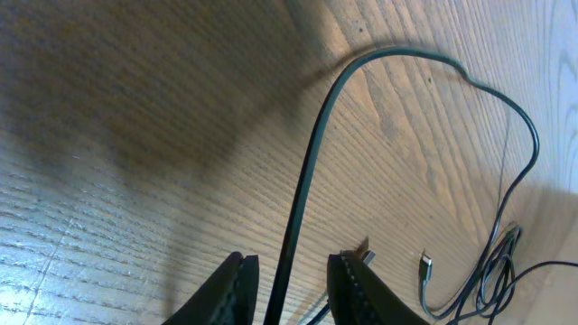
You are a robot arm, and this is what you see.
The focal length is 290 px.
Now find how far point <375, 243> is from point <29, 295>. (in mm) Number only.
192
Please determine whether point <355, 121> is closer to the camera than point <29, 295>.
no
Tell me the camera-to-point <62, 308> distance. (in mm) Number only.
104
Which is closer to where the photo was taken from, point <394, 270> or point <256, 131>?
point <256, 131>
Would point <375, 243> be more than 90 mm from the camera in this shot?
yes
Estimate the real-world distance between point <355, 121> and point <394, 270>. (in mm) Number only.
150
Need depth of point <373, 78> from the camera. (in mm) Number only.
166
